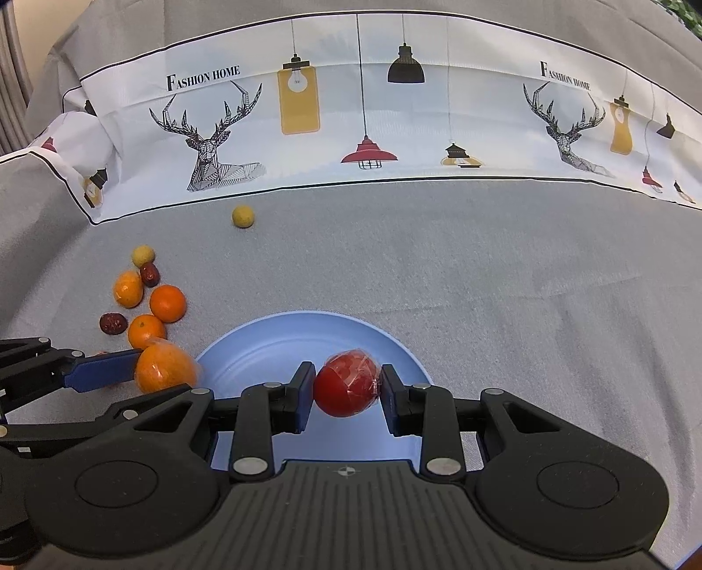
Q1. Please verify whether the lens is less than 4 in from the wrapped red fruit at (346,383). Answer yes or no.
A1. no

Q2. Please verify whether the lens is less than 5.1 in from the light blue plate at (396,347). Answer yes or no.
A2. no

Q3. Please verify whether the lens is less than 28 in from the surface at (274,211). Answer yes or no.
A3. yes

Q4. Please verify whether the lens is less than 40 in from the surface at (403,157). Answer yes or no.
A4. yes

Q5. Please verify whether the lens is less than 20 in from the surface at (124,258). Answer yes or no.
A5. yes

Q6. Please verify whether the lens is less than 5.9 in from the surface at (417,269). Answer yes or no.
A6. no

